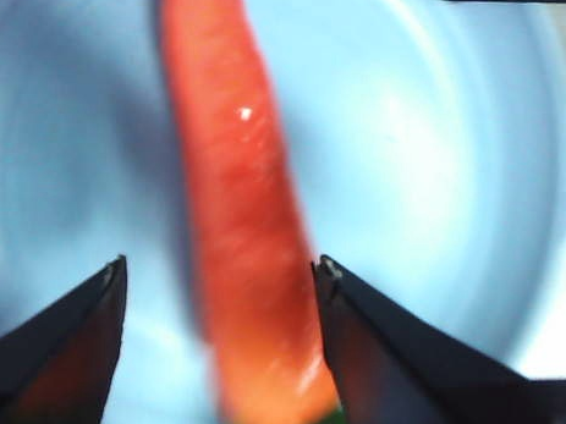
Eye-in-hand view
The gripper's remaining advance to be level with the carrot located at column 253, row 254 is 57 mm.
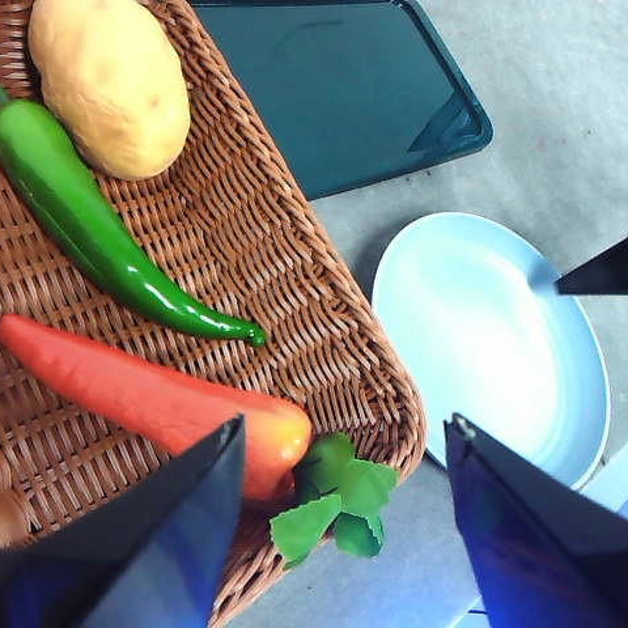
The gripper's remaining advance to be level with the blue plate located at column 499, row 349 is 278 mm.
